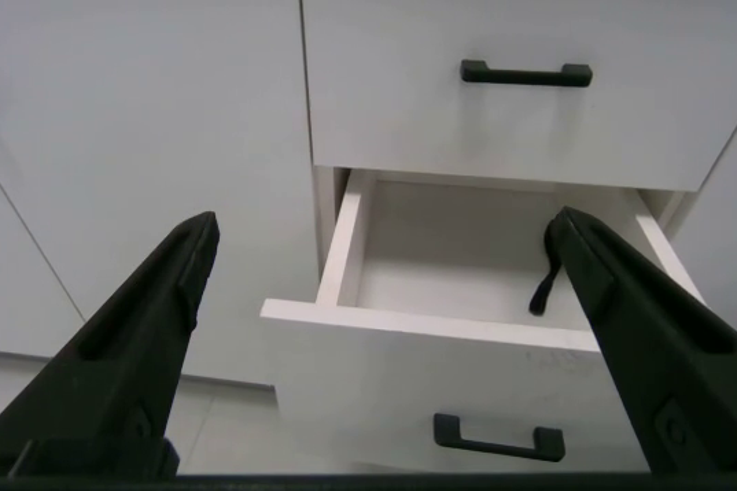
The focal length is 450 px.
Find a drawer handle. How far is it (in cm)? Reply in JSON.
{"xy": [575, 74], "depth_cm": 35.7}
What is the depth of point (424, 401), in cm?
33.8
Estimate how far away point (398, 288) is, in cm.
56.4
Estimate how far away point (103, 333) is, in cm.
8.8
